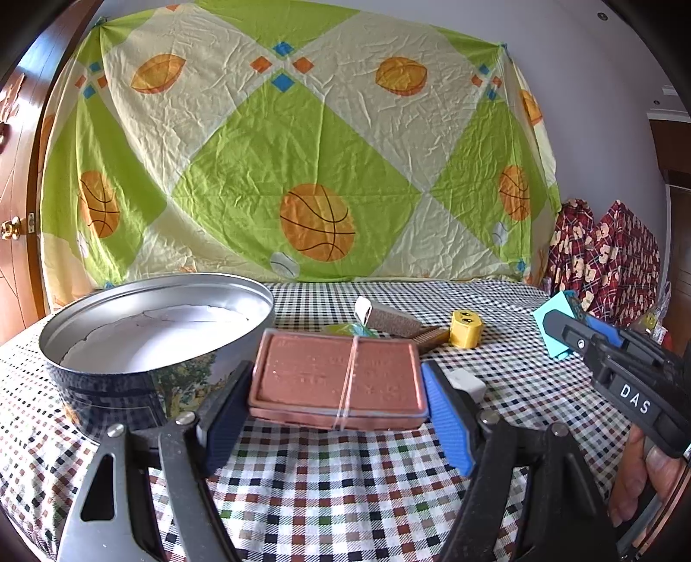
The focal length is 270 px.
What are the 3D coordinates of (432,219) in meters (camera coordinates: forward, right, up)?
(0.554, 0.213, 0.172)

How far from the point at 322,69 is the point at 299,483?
0.65m

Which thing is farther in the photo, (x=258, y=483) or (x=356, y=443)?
(x=356, y=443)

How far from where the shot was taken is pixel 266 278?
0.55m

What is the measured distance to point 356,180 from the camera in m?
0.50

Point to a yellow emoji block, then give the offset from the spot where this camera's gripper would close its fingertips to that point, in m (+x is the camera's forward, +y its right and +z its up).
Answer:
(465, 329), offset (0.164, 0.156, -0.006)

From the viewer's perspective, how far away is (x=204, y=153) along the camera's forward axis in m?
0.41

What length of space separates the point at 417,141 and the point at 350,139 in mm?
154

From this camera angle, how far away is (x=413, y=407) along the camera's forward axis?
0.310ft

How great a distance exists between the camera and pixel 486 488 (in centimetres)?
4.3

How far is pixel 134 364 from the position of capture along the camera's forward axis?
0.686 feet

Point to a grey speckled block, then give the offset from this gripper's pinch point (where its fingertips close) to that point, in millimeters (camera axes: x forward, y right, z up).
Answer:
(388,318), offset (172, 59, 8)

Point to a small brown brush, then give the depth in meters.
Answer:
(432, 337), 0.303 meters

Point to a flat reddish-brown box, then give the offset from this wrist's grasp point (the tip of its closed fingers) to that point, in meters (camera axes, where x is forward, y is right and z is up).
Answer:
[337,376], offset (-0.026, 0.000, 0.002)

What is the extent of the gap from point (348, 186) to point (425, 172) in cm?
18.4

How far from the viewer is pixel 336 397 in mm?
98

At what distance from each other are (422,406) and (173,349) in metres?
0.27

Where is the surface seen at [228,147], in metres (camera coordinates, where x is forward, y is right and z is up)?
(0.420, -0.211, 0.285)

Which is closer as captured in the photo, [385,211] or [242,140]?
[242,140]

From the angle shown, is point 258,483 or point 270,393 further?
point 258,483

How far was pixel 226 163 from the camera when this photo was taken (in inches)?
17.05

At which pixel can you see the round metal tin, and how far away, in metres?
(129,341), 0.250 metres
